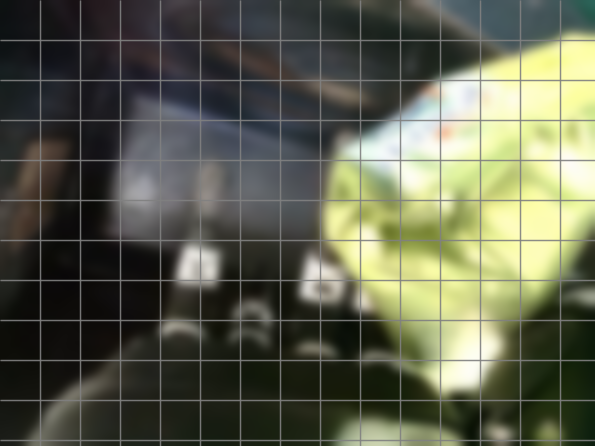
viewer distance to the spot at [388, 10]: 0.13m
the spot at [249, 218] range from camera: 0.41m
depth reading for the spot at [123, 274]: 0.36m
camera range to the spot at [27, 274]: 0.22m
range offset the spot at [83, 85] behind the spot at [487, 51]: 0.13m
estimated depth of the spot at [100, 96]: 0.33m
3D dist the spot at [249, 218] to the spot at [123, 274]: 0.12m
